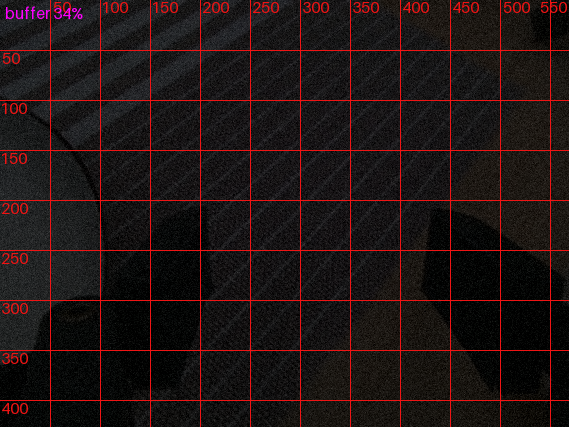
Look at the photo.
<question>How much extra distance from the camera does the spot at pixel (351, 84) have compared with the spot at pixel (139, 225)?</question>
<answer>~5.3 centimeters.</answer>
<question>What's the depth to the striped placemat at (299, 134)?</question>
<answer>~20.2 centimeters.</answer>
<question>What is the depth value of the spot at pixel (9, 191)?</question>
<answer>~16.1 centimeters.</answer>
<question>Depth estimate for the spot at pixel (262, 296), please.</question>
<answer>~16.2 centimeters.</answer>
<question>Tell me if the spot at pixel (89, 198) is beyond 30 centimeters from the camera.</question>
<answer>No.</answer>
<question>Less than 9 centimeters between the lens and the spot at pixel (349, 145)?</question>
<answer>No.</answer>
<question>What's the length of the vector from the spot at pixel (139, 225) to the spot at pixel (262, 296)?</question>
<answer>~6.3 centimeters.</answer>
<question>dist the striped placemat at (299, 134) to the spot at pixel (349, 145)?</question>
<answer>~2.7 centimeters.</answer>
